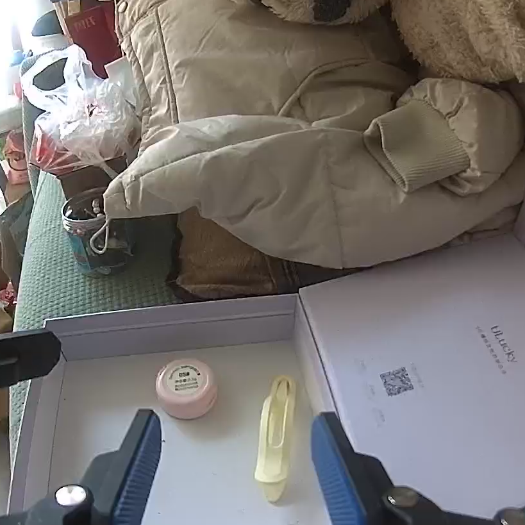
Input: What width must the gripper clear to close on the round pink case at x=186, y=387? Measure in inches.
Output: 1.9
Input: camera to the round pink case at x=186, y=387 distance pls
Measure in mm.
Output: 305
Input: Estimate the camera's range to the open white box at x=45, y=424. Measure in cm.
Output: 28.4
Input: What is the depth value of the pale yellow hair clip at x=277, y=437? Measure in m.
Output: 0.262
